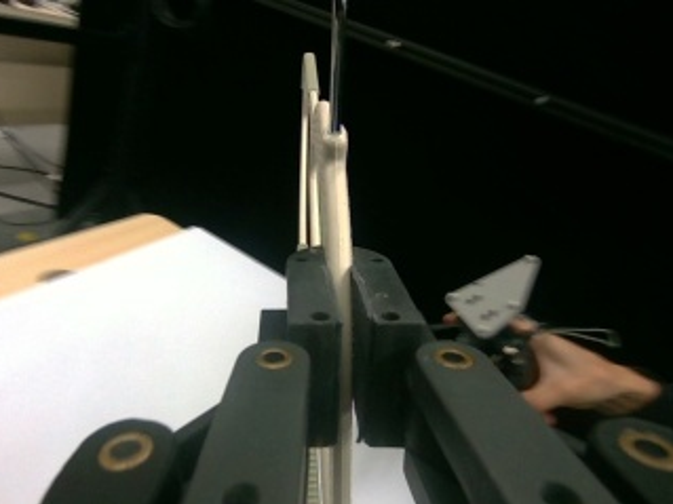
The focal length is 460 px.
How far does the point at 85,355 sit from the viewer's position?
0.443 meters

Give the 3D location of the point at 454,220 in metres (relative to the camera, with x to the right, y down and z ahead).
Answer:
(0.255, -0.069, 1.023)

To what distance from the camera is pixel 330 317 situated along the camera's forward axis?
8.2 cm

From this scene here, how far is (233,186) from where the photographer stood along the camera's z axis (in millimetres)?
1272

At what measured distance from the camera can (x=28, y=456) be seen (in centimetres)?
34.1

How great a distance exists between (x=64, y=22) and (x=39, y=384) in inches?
42.50

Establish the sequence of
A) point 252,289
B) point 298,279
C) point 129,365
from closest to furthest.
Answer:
1. point 298,279
2. point 129,365
3. point 252,289

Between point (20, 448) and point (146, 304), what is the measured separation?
21.9 cm

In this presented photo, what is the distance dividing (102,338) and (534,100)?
2.760ft

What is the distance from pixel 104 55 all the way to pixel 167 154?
0.320 m

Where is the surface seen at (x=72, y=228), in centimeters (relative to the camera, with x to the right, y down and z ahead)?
(-86.5, -7.7, 143.1)

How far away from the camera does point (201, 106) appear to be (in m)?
1.258

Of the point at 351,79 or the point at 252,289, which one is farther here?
the point at 351,79

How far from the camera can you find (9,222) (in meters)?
1.553

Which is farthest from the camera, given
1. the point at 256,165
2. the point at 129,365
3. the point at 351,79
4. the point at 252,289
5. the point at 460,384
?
the point at 256,165

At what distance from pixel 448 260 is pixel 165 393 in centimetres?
74.7

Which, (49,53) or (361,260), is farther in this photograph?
(49,53)

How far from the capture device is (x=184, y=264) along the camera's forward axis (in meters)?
0.640

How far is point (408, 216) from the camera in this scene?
1.063 m

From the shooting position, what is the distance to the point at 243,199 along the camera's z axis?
1.263 m

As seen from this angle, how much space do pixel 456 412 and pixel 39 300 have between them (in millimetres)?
543

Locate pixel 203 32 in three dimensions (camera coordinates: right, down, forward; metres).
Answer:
(-0.356, -0.587, 1.195)
